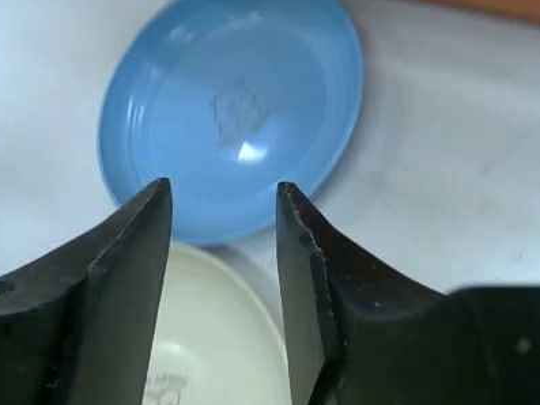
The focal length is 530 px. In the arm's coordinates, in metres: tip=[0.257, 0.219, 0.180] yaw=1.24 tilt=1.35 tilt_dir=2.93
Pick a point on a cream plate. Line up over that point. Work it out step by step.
Cream plate: at (215, 386)
Going straight down, the gripper lands at: (375, 284)
Error right in the image ≈ -0.096 m
Error up in the image ≈ -0.051 m
Image right, in the arm's axes = (cos(yaw), sin(yaw)) = (cos(1.24), sin(1.24)) = (0.325, 0.946)
Image up, in the arm's axes = (-sin(yaw), cos(yaw)) = (-0.946, 0.325)
Move = error right × image right + error up × image up = -0.096 × (0.325, 0.946) + (-0.051) × (-0.946, 0.325) = (0.017, -0.107) m
Target = tip + move = (0.257, 0.219) + (0.017, -0.107) = (0.274, 0.112) m
Length of the move = √(0.017² + (-0.107)²) = 0.108 m
Lined up to begin with (within 0.02 m)? 0.108 ≥ 0.02, so no
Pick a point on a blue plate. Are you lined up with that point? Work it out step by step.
Blue plate: at (234, 97)
Going straight down, the gripper lands at: (375, 284)
Error right in the image ≈ -0.085 m
Error up in the image ≈ 0.133 m
Image right, in the arm's axes = (cos(yaw), sin(yaw)) = (cos(1.24), sin(1.24)) = (0.325, 0.946)
Image up, in the arm's axes = (-sin(yaw), cos(yaw)) = (-0.946, 0.325)
Move = error right × image right + error up × image up = -0.085 × (0.325, 0.946) + 0.133 × (-0.946, 0.325) = (-0.153, -0.037) m
Target = tip + move = (0.257, 0.219) + (-0.153, -0.037) = (0.104, 0.182) m
Length of the move = √((-0.153)² + (-0.037)²) = 0.157 m
Lined up (within 0.02 m)? 0.157 ≥ 0.02, so no
